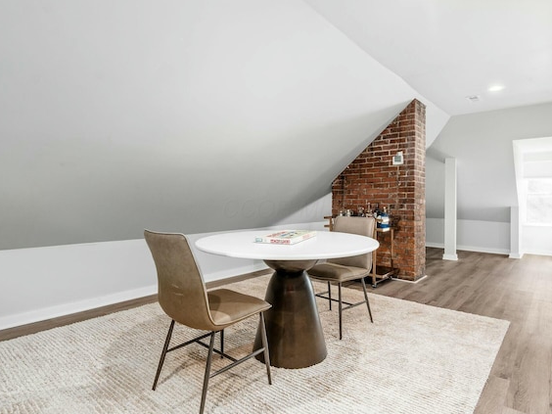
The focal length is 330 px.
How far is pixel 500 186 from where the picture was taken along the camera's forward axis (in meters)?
5.76

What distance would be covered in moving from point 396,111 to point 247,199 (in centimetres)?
217

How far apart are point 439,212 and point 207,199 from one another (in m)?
5.37

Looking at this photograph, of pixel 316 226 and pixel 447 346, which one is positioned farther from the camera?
pixel 316 226

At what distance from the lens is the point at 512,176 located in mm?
5435

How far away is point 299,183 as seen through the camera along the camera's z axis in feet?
14.6

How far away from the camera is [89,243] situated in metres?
3.35

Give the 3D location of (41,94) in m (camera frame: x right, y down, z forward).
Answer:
(-1.32, -0.63, 1.92)

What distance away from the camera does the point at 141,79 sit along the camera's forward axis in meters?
2.12

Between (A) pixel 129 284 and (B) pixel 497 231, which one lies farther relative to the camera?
(B) pixel 497 231

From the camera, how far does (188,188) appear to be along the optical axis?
3389 mm

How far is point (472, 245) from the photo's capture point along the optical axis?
685 centimetres

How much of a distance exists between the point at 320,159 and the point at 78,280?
293 cm

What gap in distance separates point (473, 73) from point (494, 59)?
0.35 meters

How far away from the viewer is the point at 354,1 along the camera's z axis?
220cm

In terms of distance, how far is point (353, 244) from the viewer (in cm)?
209

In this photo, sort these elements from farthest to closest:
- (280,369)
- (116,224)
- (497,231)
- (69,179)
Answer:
(497,231) > (116,224) > (69,179) > (280,369)

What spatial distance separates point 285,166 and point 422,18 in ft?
6.59

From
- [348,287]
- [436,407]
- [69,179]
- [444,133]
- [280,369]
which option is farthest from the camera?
[444,133]

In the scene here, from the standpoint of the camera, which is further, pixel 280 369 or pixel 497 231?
pixel 497 231

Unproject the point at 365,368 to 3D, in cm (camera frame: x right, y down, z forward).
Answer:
(57, 103, 210)

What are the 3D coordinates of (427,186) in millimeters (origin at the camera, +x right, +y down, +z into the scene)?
(3004, -408, 6547)

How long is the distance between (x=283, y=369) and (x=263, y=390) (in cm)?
25
